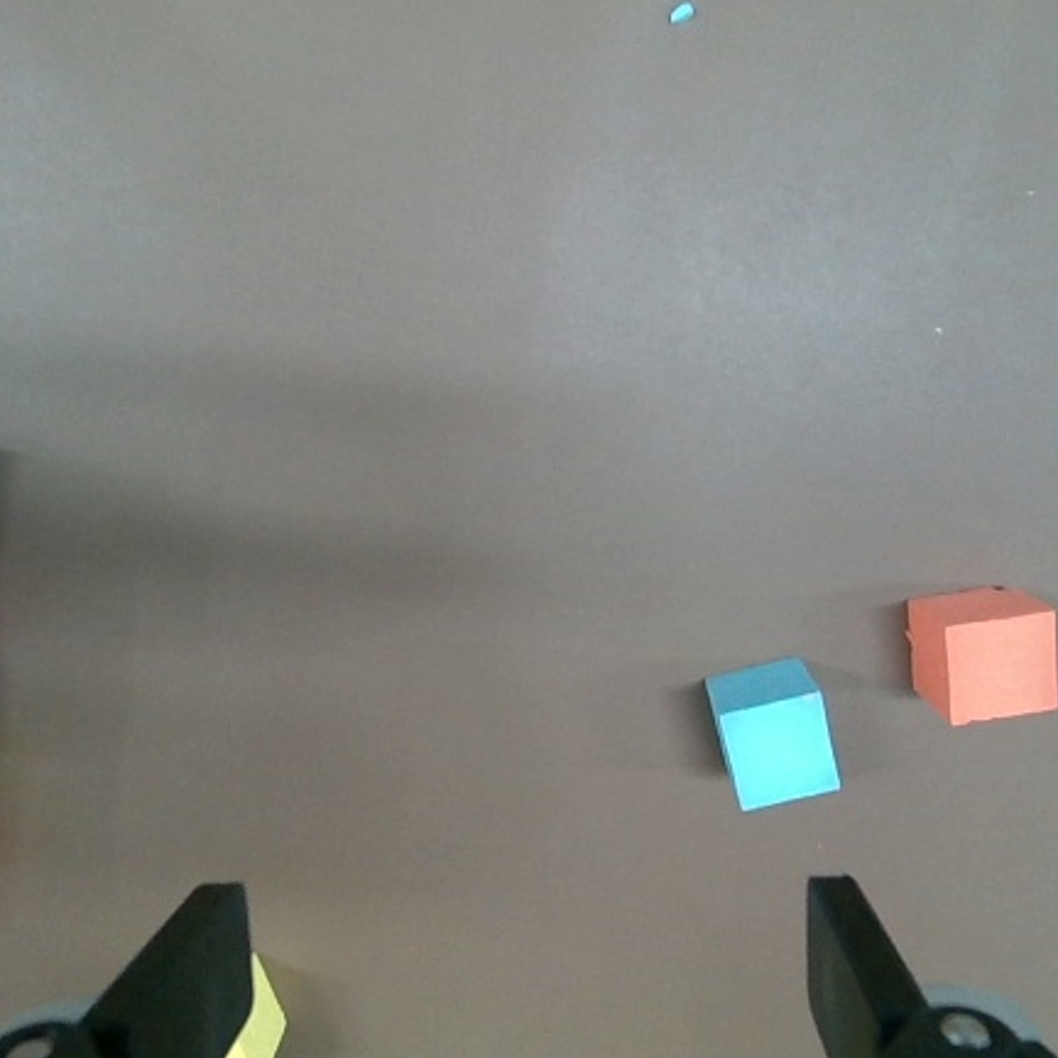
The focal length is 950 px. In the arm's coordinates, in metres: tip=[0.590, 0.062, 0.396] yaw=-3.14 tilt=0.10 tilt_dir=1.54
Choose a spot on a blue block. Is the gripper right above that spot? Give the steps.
Blue block: pixel (770, 713)
Where the gripper would land: (570, 503)
Error right in the image ≈ 0.111 m
Error up in the image ≈ -0.109 m
Image right, in the arm's axes = (cos(yaw), sin(yaw)) = (cos(-3.14), sin(-3.14)) = (-1.000, -0.002)
Image up, in the arm's axes = (-sin(yaw), cos(yaw)) = (0.002, -1.000)
Move = error right × image right + error up × image up = 0.111 × (-1.000, -0.002) + (-0.109) × (0.002, -1.000) = (-0.111, 0.109) m
New position = tip + move = (0.590, 0.062) + (-0.111, 0.109) = (0.479, 0.171) m
Distance to move = √((-0.111)² + 0.109²) = 0.156 m
Lined up (within 0.02 m)? 0.156 ≥ 0.02, so no
